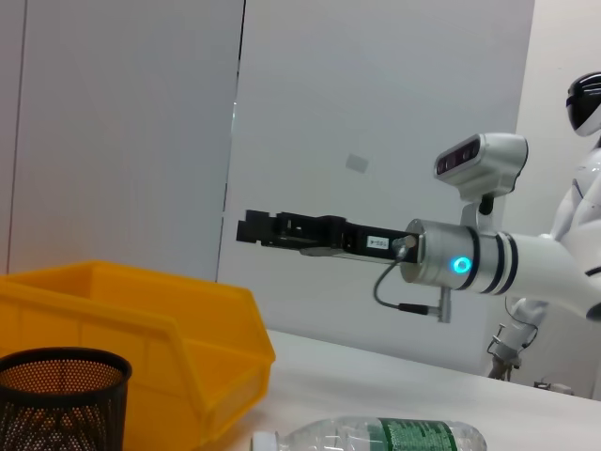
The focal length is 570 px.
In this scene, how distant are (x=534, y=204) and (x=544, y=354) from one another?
643 millimetres

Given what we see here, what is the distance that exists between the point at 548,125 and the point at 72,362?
7.909 ft

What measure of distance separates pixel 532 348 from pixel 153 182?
7.271 ft

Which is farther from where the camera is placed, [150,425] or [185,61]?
[185,61]

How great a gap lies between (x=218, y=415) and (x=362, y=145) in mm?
483

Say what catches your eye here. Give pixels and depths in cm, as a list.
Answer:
- bin (142,320): 42.6 cm
- pen holder (61,396): 30.9 cm

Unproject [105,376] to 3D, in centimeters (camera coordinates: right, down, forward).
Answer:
(-12.3, 9.7, 37.6)

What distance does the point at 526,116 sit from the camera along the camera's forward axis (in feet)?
7.958

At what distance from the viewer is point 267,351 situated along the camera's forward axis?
1.765 feet

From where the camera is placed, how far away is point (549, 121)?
2.401m

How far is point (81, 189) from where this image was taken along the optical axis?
1.893 ft

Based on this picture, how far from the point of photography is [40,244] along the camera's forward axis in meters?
0.535

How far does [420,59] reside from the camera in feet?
2.568

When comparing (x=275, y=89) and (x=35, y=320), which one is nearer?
(x=35, y=320)

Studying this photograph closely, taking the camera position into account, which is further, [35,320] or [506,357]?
[506,357]

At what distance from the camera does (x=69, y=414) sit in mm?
313

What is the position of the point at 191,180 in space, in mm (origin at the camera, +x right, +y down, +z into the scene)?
(-141, -64, 780)

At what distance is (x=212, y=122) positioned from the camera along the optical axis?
0.812 metres
